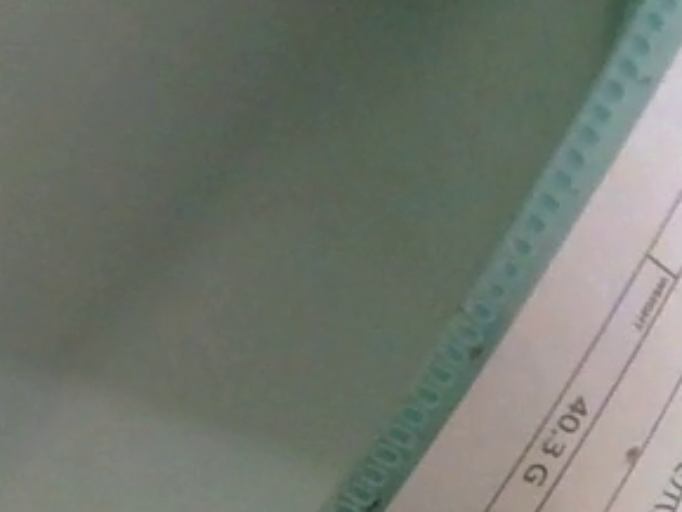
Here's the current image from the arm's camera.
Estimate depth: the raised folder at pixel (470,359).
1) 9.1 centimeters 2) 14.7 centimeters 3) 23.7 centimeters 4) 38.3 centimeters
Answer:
1) 9.1 centimeters
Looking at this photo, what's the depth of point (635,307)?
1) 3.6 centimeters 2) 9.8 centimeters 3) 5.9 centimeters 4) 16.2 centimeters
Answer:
2) 9.8 centimeters
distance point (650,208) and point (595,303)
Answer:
1.2 centimeters
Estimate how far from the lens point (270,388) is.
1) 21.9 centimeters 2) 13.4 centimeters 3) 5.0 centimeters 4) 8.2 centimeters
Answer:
1) 21.9 centimeters
